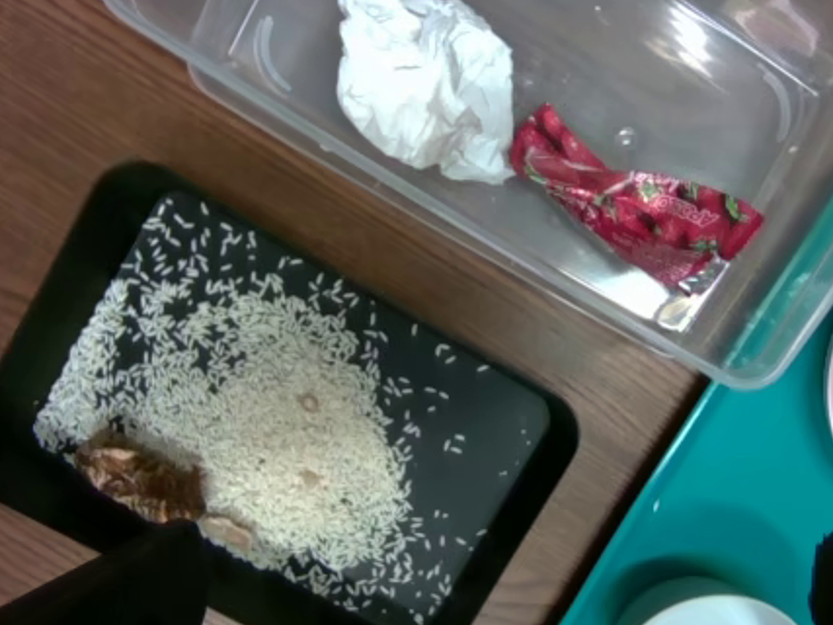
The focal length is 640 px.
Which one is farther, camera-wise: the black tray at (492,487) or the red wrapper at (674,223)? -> black tray
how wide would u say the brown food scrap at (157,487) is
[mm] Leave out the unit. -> 27
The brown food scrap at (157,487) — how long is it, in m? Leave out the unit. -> 0.071
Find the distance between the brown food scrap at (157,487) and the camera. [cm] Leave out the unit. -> 32.9
